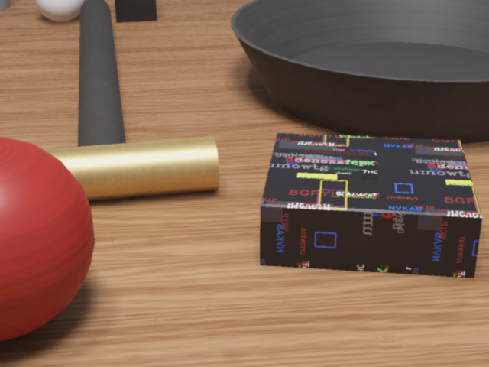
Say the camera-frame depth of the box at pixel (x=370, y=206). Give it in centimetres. 33.1 centimeters
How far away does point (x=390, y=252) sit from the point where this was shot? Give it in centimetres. 33.5 centimeters
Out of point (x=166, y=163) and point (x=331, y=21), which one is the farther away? point (x=331, y=21)
